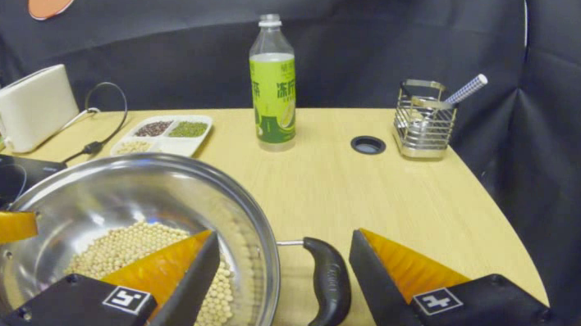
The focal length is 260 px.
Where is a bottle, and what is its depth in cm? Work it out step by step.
Pixel: (272, 56)
Opposite edges: (252, 83), (294, 81)
Span in pixels = √((294 - 252)² + (83 - 81)²) = 42 px
Physical span ≈ 5.8 cm
Distance from the camera = focal length · physical span / span in pixels = 260 · 5.8 / 42 = 35.9 cm
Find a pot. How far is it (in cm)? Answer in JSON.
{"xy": [166, 188], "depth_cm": 24.5}
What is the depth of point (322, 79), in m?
0.635
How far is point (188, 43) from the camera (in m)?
0.601
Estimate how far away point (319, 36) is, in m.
0.583
